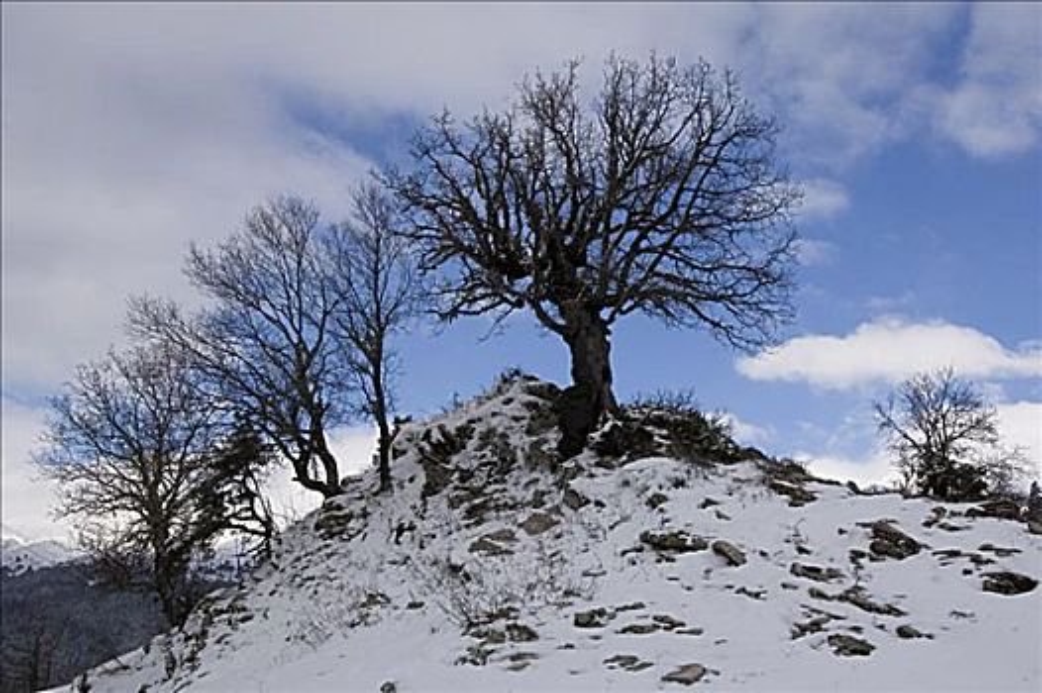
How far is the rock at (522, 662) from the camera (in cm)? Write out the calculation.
Edge pixels: (508, 658), (538, 658)
Physical size ~ 28.4 cm
Size in the image = 538 - 508 = 30 px
Focal length ~ 840 px
Distance from the camera = focal length * physical size / size in the image = 840 * 28.4 / 30 = 795.2 cm
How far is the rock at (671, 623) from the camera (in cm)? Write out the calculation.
Edge pixels: (653, 615), (685, 627)
Physical size ~ 36.2 cm
Size in the image = sqrt((685 - 653)**2 + (627 - 615)**2) = 34 px
Distance from the camera = focal length * physical size / size in the image = 840 * 36.2 / 34 = 894.4 cm
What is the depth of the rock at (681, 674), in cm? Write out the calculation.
Edge pixels: (661, 678), (707, 672)
Physical size ~ 39.5 cm
Size in the image = sqrt((707 - 661)**2 + (678 - 672)**2) = 46 px
Distance from the camera = focal length * physical size / size in the image = 840 * 39.5 / 46 = 721.3 cm
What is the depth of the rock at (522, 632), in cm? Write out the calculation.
Edge pixels: (507, 632), (537, 632)
Physical size ~ 31.2 cm
Size in the image = 537 - 507 = 30 px
Distance from the camera = focal length * physical size / size in the image = 840 * 31.2 / 30 = 873.6 cm
